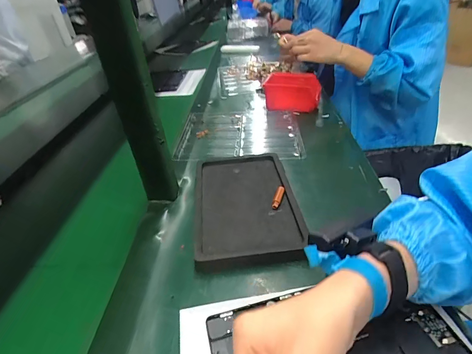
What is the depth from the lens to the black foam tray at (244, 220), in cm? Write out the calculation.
Opposite edges: (249, 155), (249, 266)
Real size across the view ≈ 18.2 cm
Size in the image = 266 − 155 = 111 px
Focal length ≈ 300 px
Distance from the camera = focal length × real size ÷ size in the image = 300 × 18.2 ÷ 111 = 49.2 cm
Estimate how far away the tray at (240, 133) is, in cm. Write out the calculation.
Opposite edges: (175, 149), (305, 148)
Real size across the view ≈ 30.3 cm
Size in the image = √((305 − 175)² + (149 − 148)²) = 130 px
Distance from the camera = focal length × real size ÷ size in the image = 300 × 30.3 ÷ 130 = 69.9 cm
